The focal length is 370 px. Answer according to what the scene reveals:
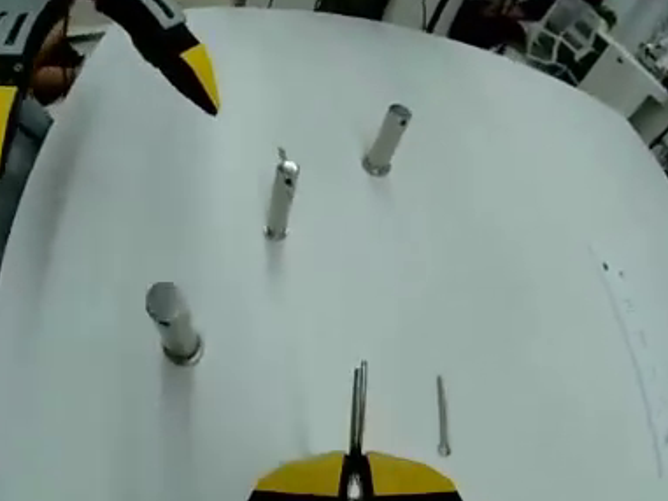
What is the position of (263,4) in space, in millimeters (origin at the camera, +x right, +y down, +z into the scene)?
(-378, -1361, 1701)

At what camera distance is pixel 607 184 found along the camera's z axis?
1.534ft

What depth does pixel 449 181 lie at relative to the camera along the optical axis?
1.129ft

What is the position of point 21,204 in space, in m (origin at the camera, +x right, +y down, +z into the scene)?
(-0.255, -0.047, 0.226)

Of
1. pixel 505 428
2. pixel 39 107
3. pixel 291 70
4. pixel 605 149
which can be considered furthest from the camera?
pixel 605 149

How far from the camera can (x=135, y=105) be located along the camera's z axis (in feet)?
1.016

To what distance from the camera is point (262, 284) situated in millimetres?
240

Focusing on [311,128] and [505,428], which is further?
[311,128]

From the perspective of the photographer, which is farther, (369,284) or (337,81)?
(337,81)

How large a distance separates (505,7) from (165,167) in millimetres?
2247

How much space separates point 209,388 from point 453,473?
161 mm

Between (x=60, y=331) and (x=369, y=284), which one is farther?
(x=369, y=284)

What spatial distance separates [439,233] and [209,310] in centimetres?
19.1

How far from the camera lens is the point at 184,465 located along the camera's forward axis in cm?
16.8

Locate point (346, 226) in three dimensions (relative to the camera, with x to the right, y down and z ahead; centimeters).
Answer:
(0.9, -1.8, 28.3)

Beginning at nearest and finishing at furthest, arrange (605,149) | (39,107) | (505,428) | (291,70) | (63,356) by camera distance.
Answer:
(63,356) < (505,428) < (39,107) < (291,70) < (605,149)

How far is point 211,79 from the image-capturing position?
0.688 feet

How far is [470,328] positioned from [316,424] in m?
0.135

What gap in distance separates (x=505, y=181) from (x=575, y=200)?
124 mm

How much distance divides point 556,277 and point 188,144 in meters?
0.358

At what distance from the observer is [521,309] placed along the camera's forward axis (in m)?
0.283

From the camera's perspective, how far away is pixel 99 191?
0.249 meters

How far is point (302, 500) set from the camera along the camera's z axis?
0.072 metres
